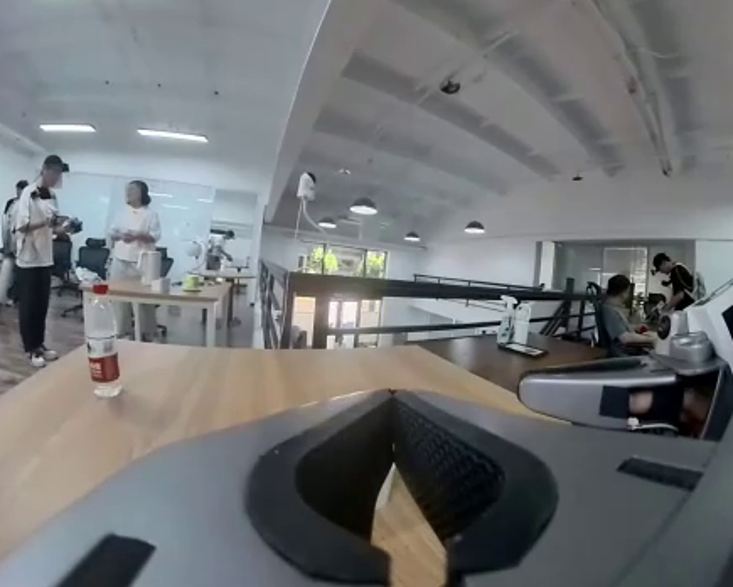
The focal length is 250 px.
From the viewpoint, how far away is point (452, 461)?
68 millimetres

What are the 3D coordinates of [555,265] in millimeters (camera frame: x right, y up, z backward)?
(4472, 587, -5063)

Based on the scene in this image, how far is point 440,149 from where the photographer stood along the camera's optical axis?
4.24 m

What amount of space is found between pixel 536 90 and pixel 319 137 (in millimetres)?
3643

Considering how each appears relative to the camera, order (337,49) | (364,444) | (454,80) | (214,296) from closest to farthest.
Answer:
(364,444) → (337,49) → (214,296) → (454,80)

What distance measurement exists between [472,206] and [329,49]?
5.83 metres

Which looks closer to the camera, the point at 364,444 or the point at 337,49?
the point at 364,444

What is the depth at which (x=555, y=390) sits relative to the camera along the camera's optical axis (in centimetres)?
11.9

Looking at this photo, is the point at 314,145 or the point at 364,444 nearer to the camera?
the point at 364,444

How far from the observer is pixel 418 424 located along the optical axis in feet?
0.28

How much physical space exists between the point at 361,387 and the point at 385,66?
3.64m

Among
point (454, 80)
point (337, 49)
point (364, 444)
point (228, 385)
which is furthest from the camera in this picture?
point (454, 80)

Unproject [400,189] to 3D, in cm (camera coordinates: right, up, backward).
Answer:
(80.4, 255.6, -588.3)

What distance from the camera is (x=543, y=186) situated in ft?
15.27

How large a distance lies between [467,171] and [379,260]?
2786mm

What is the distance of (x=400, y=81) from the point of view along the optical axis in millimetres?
2767

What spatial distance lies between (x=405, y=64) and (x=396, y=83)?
0.38m

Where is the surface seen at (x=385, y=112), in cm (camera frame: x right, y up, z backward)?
(23.9, 284.2, -340.4)

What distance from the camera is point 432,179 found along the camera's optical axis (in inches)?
212.00

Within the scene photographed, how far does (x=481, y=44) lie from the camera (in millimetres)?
1749

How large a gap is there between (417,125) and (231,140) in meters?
3.52

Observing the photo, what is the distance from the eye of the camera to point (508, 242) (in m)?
5.38

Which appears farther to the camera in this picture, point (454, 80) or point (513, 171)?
point (513, 171)
